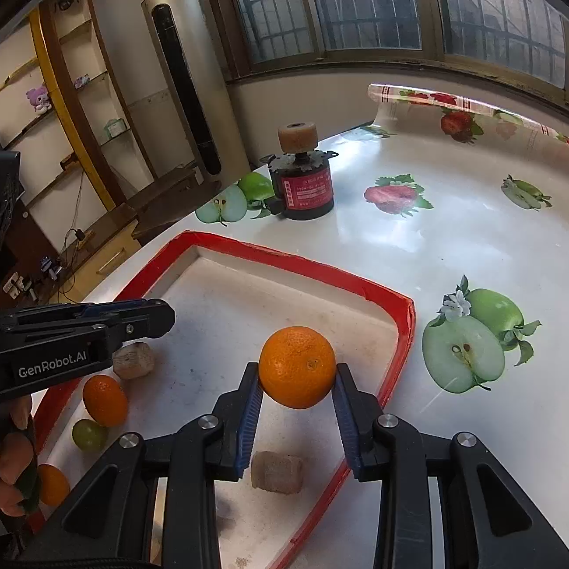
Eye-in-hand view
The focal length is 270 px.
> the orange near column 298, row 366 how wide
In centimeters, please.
3.3cm
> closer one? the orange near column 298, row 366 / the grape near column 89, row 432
the orange
